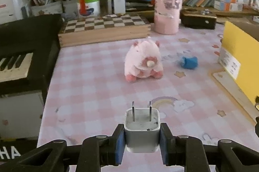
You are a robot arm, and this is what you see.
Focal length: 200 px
[request] How about the white plug charger at column 142, row 133, does it exceed 59 mm across? Return a boolean.
[reply] false
[request] distance from the pink plush toy at column 143, row 61 to the pink cylinder at column 168, row 8 (mm)?
[reply] A string stretched from the pink plush toy at column 143, row 61 to the pink cylinder at column 168, row 8 would measure 311 mm.
[request] The white plug charger at column 142, row 133 and the pink cylinder at column 168, row 8: which is further from the camera?
[reply] Between the white plug charger at column 142, row 133 and the pink cylinder at column 168, row 8, the object deeper in the scene is the pink cylinder.
[request] need distance the pink checked tablecloth at column 96, row 88 to the white plug charger at column 142, row 133
(in mm)
[reply] As the crow flies, the pink checked tablecloth at column 96, row 88 to the white plug charger at column 142, row 133 is 291 mm.
[request] Is it the pink checked tablecloth at column 96, row 88 or the wooden chessboard box at column 104, row 28 that's closer to the camera?
[reply] Comparing how far the pink checked tablecloth at column 96, row 88 and the wooden chessboard box at column 104, row 28 are from the camera, the nearer is the pink checked tablecloth.
